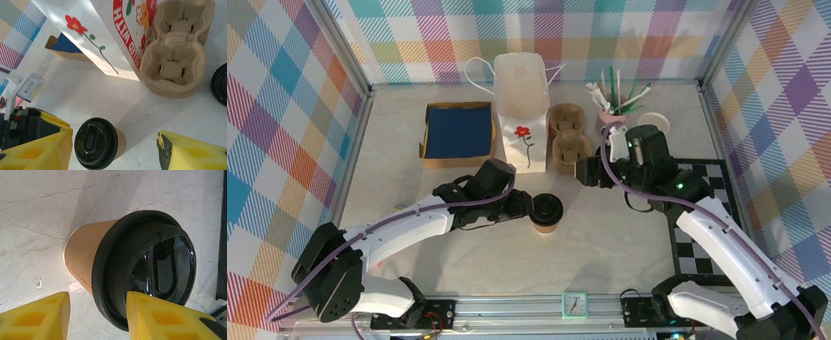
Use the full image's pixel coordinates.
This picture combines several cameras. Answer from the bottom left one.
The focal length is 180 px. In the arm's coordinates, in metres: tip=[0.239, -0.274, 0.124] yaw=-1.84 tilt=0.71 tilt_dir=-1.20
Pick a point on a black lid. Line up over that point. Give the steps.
Black lid: at (152, 266)
Where the gripper would land: (39, 266)
Error right in the image ≈ 0.036 m
Error up in the image ≈ 0.015 m
Image right, in the arm's axes = (cos(yaw), sin(yaw)) = (cos(-1.84), sin(-1.84)) = (-0.266, -0.964)
Image up, in the arm's axes = (-sin(yaw), cos(yaw)) = (0.964, -0.266)
Move = error right * image right + error up * image up = 0.036 * (-0.266, -0.964) + 0.015 * (0.964, -0.266) = (0.005, -0.039) m
New position = tip + move = (0.239, -0.274) + (0.005, -0.039) = (0.244, -0.313) m
Distance to move = sqrt(0.005^2 + (-0.039)^2) = 0.039 m
Lined up before moving (within 0.02 m)? 0.039 >= 0.02, so no
